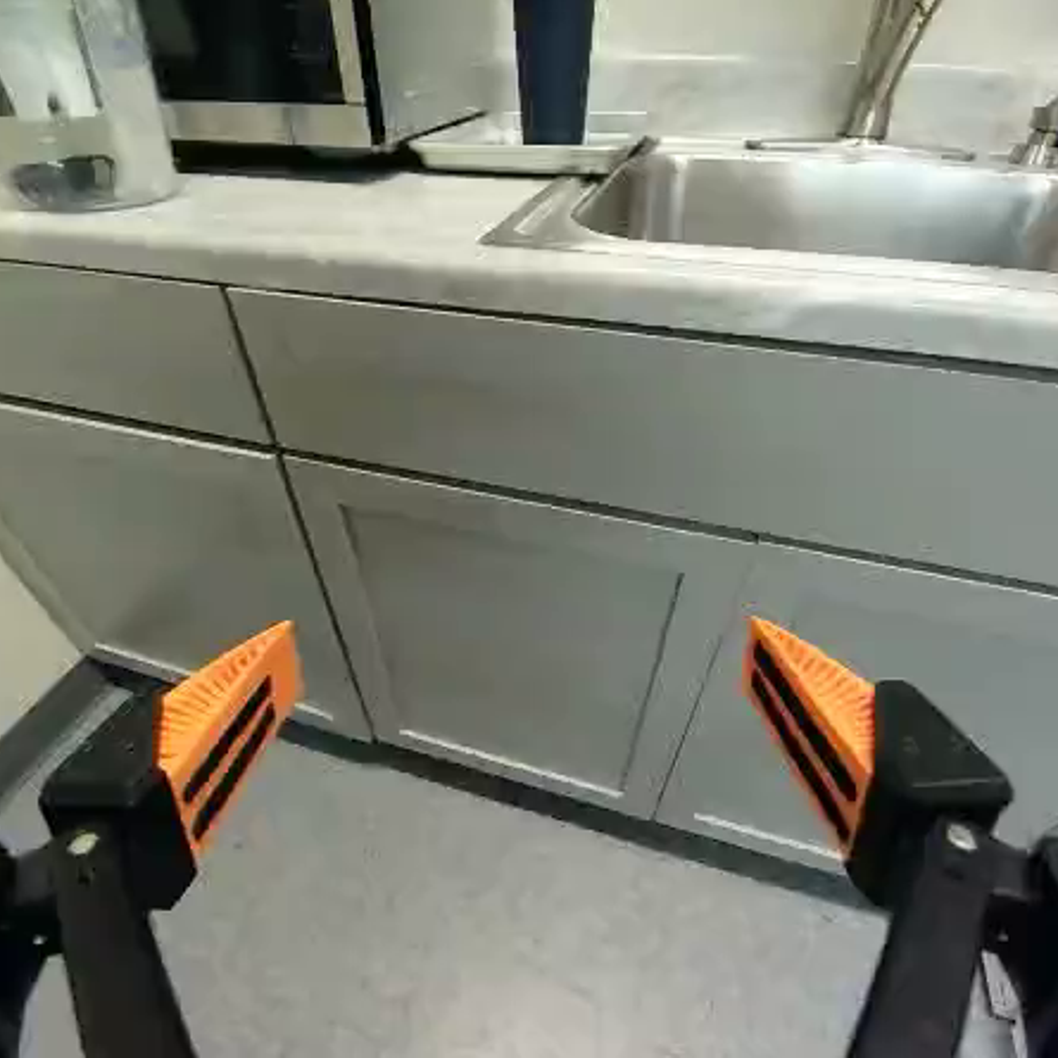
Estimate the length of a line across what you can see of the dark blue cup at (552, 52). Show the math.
Real size ≈ 8.0 cm
Edge pixels: (514, 52), (590, 52)
Size in pixels = 590 - 514 = 76 px
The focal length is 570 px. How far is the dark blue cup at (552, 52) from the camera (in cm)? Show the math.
Depth = focal length × real size / size in pixels = 570 × 8.0 / 76 = 60.0 cm
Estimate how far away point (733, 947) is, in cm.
79.7
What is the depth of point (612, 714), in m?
0.694
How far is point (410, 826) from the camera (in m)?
0.925
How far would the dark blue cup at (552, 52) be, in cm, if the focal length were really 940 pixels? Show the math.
Depth = focal length × real size / size in pixels = 940 × 8.0 / 76 = 98.9 cm
